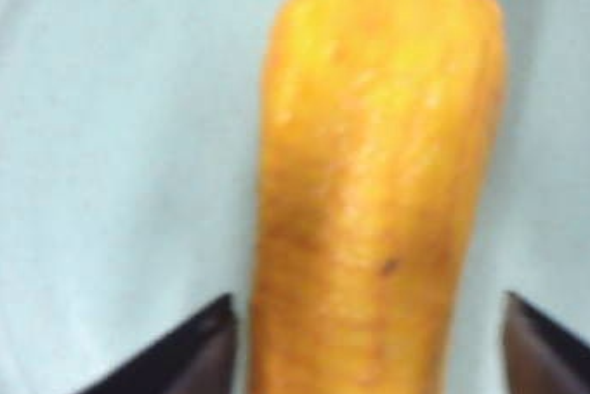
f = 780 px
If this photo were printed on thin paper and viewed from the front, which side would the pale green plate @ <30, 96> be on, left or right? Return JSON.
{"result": "left"}
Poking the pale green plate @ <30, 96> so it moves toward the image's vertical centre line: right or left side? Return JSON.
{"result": "left"}
